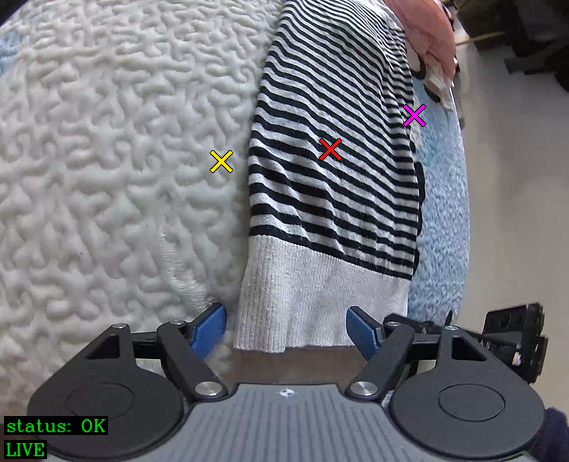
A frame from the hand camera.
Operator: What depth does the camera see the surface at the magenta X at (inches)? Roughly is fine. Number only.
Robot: 12
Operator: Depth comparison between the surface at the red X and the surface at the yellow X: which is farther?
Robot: surface at the red X
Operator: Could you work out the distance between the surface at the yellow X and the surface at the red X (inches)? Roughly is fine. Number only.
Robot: 3
